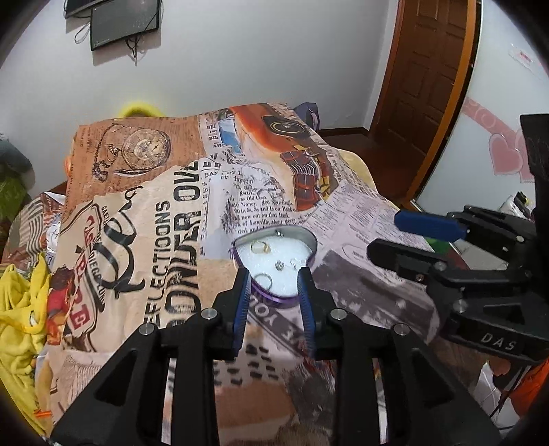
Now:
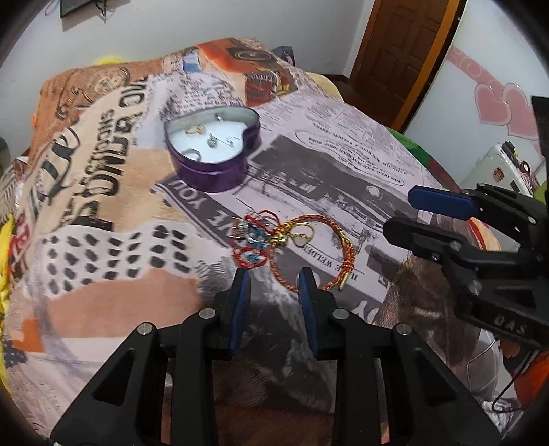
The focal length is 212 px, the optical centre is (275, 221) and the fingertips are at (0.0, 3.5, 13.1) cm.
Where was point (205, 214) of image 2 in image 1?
[279, 330]
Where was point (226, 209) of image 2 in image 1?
[293, 325]
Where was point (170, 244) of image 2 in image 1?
[261, 359]
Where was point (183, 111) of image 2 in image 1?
[241, 217]
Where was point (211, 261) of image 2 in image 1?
[290, 368]
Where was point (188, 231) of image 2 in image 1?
[269, 346]
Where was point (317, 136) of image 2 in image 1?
[359, 249]
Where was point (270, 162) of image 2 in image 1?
[325, 280]
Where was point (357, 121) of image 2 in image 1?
[390, 223]
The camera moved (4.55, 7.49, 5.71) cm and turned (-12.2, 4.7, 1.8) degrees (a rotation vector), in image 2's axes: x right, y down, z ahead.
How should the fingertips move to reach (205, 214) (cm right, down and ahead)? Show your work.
In image 1: (279, 330)
Lens distortion: too large to triangulate
Estimated depth ≈ 16.3 cm
Right of the camera ≈ -5.6 cm
Down from the camera ≈ -0.6 cm
Offset = (right, down, depth) - fingertips = (-5.6, -0.6, 16.3) - (0.0, 3.5, 13.1) = (-5.6, -4.1, 3.2) cm
Between the fingers? no
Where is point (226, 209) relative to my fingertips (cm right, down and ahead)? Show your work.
In image 1: (293, 325)
Lens distortion: too large to triangulate
Estimated depth ≈ 16.8 cm
Right of the camera = (x - centre x) × depth / focal length = (226 - 275) × 16.8 / 212 = -3.9 cm
Down from the camera = (y - centre y) × depth / focal length = (209 - 221) × 16.8 / 212 = -1.0 cm
Offset = (right, down, depth) - fingertips = (-3.9, -1.0, 16.8) - (0.0, 3.5, 13.1) = (-3.9, -4.5, 3.7) cm
Between the fingers? no
